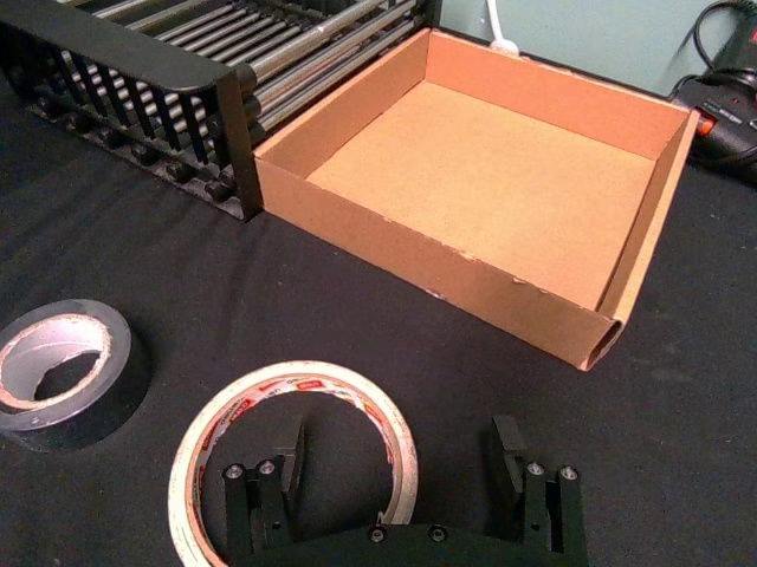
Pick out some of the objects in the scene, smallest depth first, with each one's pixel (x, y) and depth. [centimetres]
- white masking tape roll: [192, 545], 15.7 cm
- black metal roller rack: [185, 91], 19.7 cm
- gray duct tape roll: [51, 334], 19.9 cm
- brown cardboard box: [531, 199], 29.2 cm
- black power strip: [725, 141], 29.9 cm
- white cable: [499, 43], 40.8 cm

